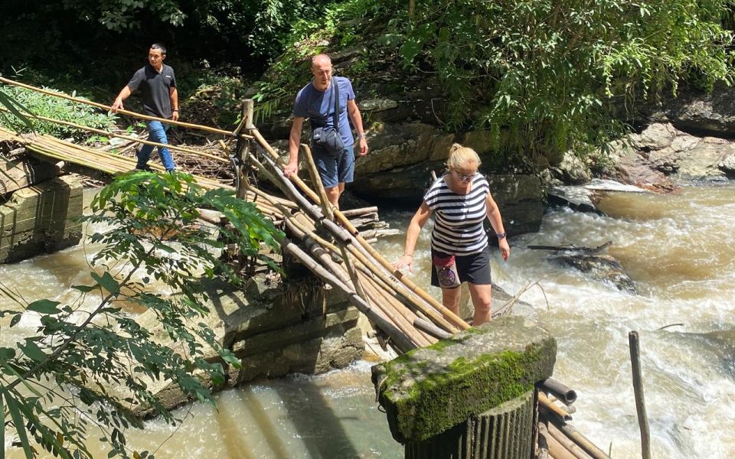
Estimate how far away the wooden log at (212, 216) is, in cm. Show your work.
Endpoints: (198, 213), (226, 221)
Actual span ≈ 22.2 cm
Apparent span = sqrt((226 - 198)^2 + (221 - 213)^2) = 29 px
Focal length ≈ 670 px
Distance = focal length * actual span / apparent span = 670 * 22.2 / 29 = 512.9 cm
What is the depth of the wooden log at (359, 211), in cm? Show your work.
Endpoints: (343, 214), (377, 208)
Actual span ≈ 27.8 cm
Apparent span = sqrt((377 - 343)^2 + (214 - 208)^2) = 35 px
Distance = focal length * actual span / apparent span = 670 * 27.8 / 35 = 532.2 cm
